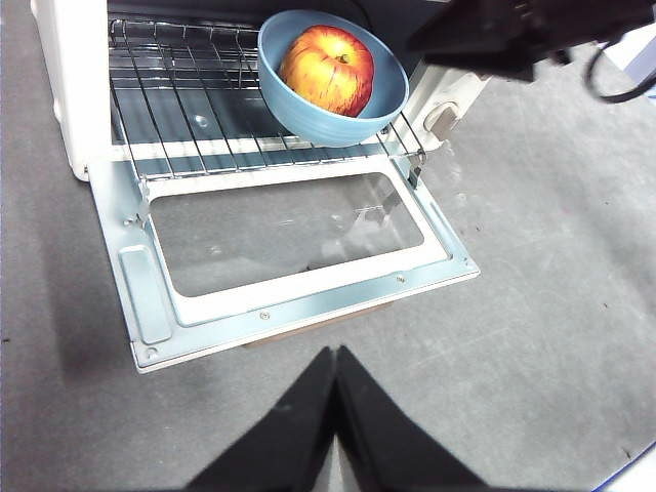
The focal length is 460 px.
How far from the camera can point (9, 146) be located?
372 mm

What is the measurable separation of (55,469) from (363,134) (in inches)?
11.47

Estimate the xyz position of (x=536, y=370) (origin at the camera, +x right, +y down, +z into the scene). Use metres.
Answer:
(0.189, 0.117, 0.441)

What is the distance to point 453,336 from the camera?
1.403 feet

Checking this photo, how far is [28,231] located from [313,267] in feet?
0.715

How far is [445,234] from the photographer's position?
17.96 inches

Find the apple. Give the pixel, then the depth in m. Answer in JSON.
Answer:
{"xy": [328, 70], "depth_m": 0.332}

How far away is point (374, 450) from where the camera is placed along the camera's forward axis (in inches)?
2.86

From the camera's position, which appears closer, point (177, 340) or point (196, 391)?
point (177, 340)

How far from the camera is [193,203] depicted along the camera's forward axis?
15.92 inches

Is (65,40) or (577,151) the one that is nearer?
(65,40)

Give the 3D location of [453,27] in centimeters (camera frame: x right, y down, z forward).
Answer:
(8.2, -15.2, 32.4)

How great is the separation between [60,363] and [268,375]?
13.6 cm

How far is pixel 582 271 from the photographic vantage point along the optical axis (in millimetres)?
547

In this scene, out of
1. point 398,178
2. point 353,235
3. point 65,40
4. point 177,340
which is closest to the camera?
point 65,40

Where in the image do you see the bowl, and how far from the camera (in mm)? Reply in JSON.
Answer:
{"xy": [333, 125], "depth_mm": 326}

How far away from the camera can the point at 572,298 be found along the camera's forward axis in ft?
1.687

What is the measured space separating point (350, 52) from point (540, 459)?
1.185 ft

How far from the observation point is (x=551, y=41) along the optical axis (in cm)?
29.8
